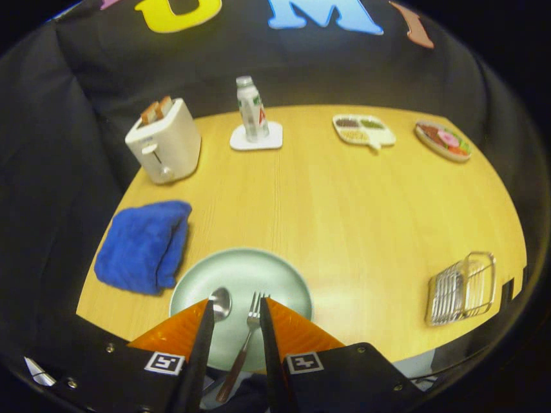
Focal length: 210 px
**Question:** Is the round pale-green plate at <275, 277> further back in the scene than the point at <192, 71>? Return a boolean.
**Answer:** False

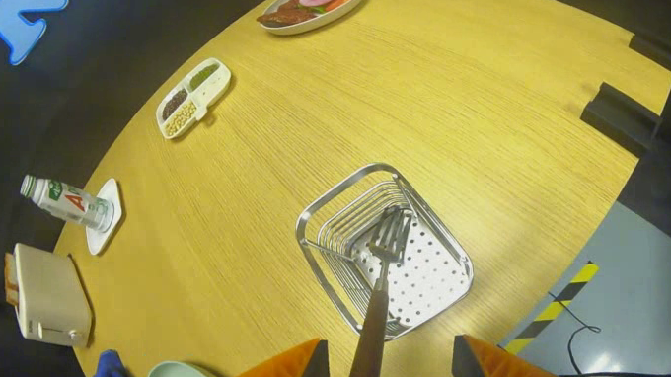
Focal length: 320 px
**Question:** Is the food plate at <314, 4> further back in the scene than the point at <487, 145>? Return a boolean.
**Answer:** True

